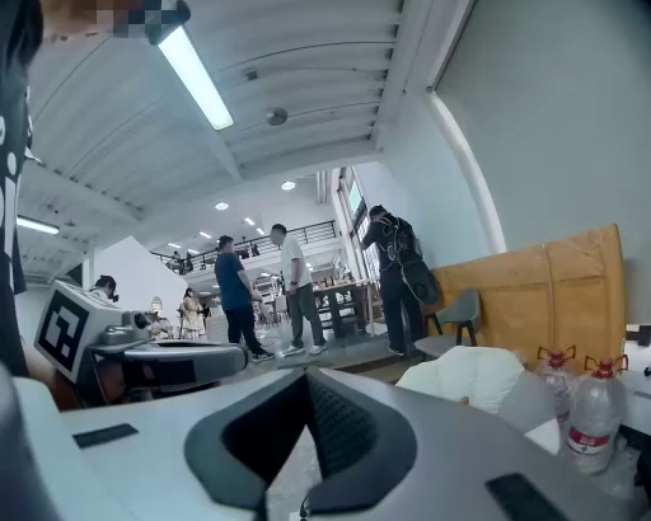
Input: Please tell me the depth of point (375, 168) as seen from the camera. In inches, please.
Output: Its depth is about 114.4 inches.
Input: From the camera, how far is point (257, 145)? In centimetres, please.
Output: Estimated at 210.6 centimetres.
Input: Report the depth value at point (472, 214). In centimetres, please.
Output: 129.6 centimetres from the camera.
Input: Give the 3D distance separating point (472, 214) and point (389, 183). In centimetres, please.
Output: It comes to 149.9 centimetres.
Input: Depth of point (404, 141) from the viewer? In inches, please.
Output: The camera is 76.4 inches from point (404, 141).
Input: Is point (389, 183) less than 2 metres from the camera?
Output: nope
